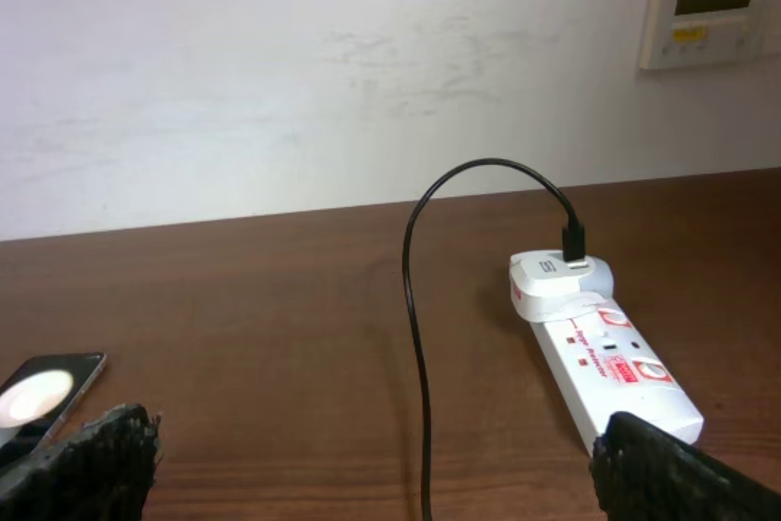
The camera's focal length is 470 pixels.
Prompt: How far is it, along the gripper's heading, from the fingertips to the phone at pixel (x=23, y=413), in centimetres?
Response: 18.7 cm.

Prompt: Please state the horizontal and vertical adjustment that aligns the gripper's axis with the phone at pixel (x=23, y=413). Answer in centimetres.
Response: 26.0 cm to the left, then 17.0 cm down.

